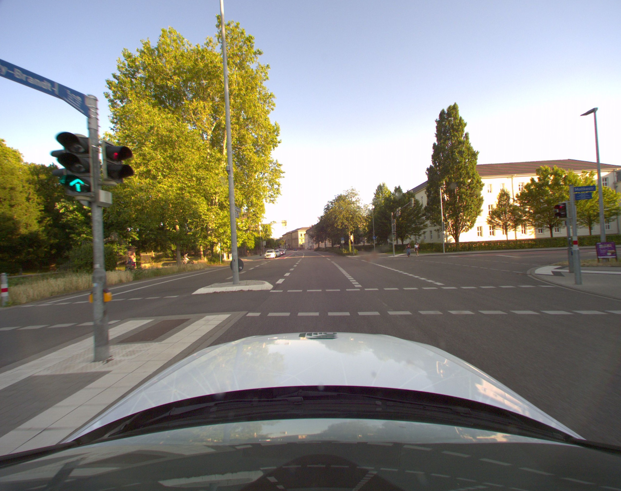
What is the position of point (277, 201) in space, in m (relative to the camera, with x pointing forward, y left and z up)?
(35.70, 5.73, 6.39)

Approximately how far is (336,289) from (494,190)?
5126 cm

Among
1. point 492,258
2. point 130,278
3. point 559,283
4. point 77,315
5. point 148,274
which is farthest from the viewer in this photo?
point 492,258

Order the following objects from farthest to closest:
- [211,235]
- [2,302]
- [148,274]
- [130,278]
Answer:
1. [211,235]
2. [148,274]
3. [130,278]
4. [2,302]

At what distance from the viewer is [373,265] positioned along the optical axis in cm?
1726

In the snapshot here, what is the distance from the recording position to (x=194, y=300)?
7546mm

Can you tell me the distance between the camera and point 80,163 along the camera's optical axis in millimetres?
3206

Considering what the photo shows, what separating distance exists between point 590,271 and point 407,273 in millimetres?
7953

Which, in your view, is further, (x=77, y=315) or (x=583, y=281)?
(x=583, y=281)

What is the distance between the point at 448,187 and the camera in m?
32.5

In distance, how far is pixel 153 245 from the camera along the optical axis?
4776cm

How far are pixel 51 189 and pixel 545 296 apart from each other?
60.3 m

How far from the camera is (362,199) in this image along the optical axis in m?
37.2

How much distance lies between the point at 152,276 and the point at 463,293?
18.2m

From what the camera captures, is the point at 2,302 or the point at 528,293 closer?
the point at 528,293

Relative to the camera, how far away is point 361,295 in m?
7.25

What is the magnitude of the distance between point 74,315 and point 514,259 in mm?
25366

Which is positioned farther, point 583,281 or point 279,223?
point 279,223

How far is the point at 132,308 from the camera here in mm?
6899

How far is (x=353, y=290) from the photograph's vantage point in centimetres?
793

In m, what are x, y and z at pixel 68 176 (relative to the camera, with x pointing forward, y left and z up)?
(3.37, 3.58, 0.97)

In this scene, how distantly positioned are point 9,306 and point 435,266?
2034 cm

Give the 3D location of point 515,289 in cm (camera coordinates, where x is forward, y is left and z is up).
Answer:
(765, -662, -146)
